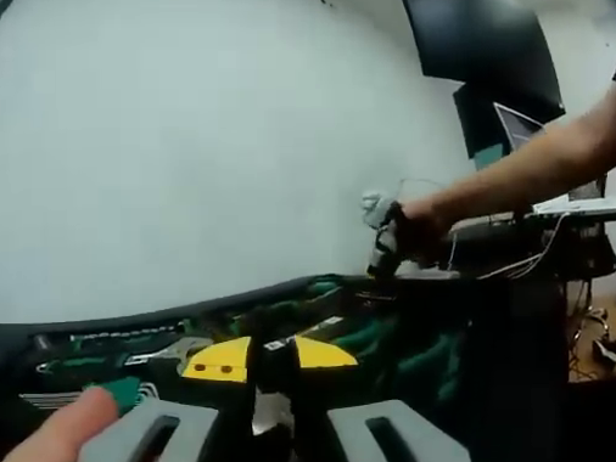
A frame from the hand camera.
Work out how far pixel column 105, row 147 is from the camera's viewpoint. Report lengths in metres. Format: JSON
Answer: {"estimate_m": 0.473}
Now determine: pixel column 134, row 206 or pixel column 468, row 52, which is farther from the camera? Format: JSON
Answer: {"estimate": "pixel column 134, row 206"}
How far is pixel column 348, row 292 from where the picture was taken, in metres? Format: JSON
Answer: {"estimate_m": 0.413}
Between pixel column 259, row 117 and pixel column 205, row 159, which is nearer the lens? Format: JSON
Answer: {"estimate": "pixel column 205, row 159"}
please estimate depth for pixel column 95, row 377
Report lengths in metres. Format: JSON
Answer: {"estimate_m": 0.134}
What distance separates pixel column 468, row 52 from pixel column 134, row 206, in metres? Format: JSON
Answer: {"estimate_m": 0.870}
